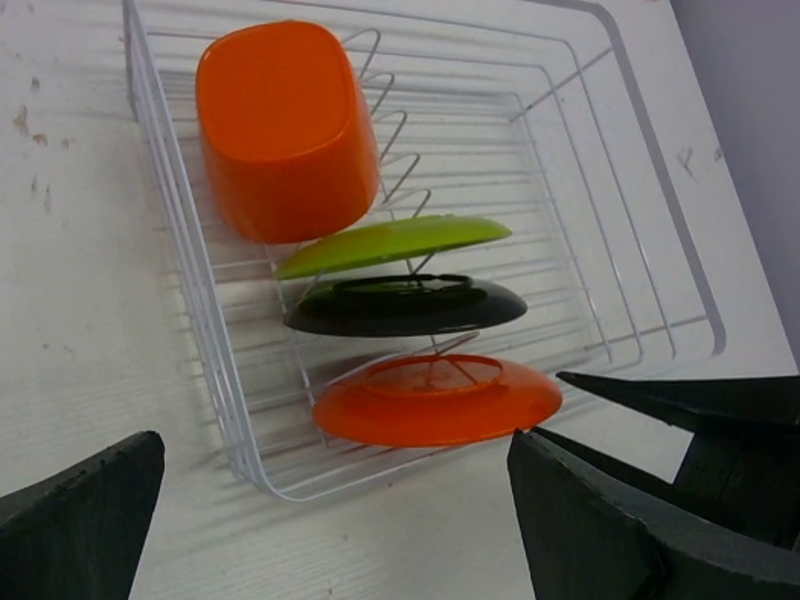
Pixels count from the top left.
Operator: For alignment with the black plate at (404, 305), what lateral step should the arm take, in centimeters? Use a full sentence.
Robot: Measured sideways from the fingers, the position of the black plate at (404, 305) is 3.3 cm to the right.
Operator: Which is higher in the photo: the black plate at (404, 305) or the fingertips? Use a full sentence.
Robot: In the photo, the black plate at (404, 305) appears higher than the fingertips.
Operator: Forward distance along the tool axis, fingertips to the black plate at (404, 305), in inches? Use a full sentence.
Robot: The black plate at (404, 305) lies ahead of the gripper tips, along the gripper axis, by 6.4 in.
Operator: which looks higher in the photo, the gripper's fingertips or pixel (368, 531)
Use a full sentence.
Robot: The gripper's fingertips are higher in the photo.
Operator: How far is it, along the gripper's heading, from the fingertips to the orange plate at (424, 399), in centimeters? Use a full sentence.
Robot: In the pointing direction, the distance still to close between the jaws and the orange plate at (424, 399) is 12.4 cm.
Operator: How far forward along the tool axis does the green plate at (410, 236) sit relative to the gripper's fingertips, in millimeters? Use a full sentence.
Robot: The gripper's remaining advance to be level with the green plate at (410, 236) is 185 mm.
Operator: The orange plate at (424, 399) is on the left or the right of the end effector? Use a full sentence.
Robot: Horizontally, the orange plate at (424, 399) is offset from the gripper to the right.
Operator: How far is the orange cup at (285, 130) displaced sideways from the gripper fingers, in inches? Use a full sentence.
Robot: To be in line with the orange cup at (285, 130), the fingertips should slide 1.2 in to the left.
